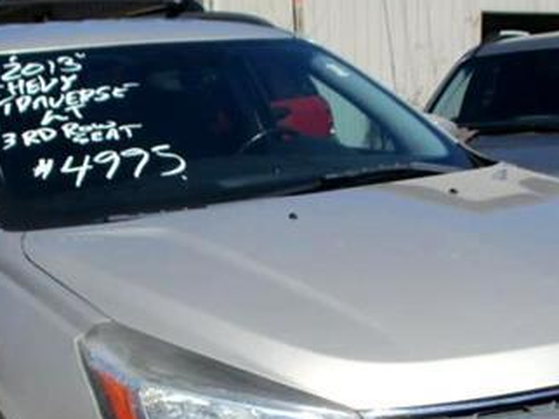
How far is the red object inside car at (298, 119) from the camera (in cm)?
338.5
